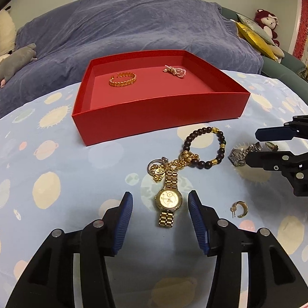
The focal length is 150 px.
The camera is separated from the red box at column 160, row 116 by 17.0 centimetres.
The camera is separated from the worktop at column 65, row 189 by 13.4 centimetres.
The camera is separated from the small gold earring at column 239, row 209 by 12.2 centimetres.
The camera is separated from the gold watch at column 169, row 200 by 12.0 centimetres.
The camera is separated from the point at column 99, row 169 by 15.1 centimetres.
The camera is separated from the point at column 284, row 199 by 12.3 centimetres.
